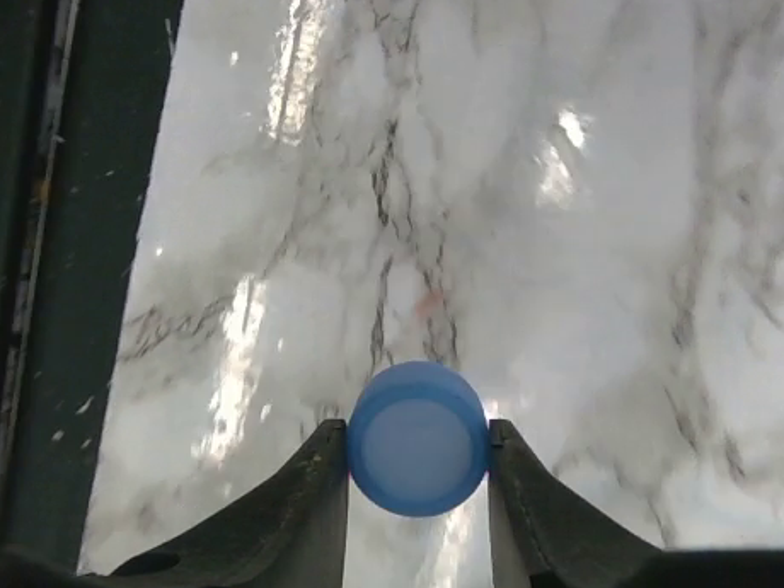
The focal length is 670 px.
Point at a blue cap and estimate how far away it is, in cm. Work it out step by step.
Position in the image: (418, 428)
Edges: (418, 362), (418, 515)
Apparent size = 515 - 362 = 153 px
True size ≈ 3.3 cm
Depth = focal length × true size / apparent size = 670 × 3.3 / 153 = 14.5 cm
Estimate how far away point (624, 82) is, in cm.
19.5
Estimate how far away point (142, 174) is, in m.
0.203
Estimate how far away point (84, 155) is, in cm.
20.2
